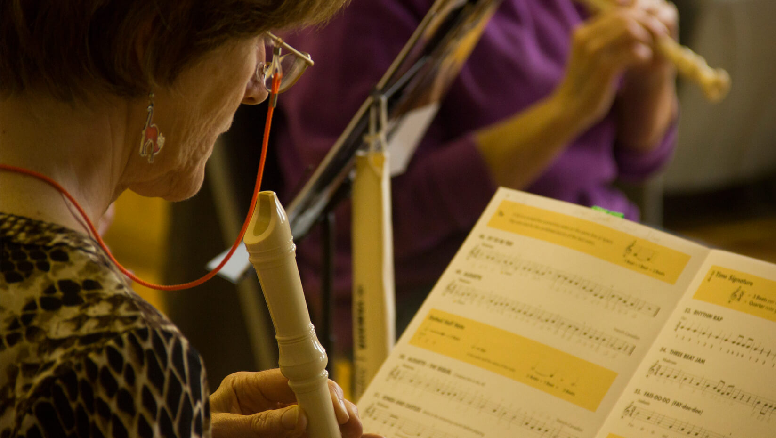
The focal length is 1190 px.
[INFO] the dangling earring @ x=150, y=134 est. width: 1.4 cm
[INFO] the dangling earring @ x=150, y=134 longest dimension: 4.5 cm
